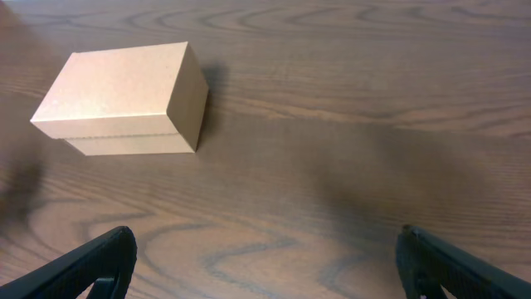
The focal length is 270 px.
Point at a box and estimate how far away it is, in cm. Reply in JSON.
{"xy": [122, 106], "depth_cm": 33.4}
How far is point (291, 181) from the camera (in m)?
0.36
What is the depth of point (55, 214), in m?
0.39
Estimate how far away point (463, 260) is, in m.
0.07
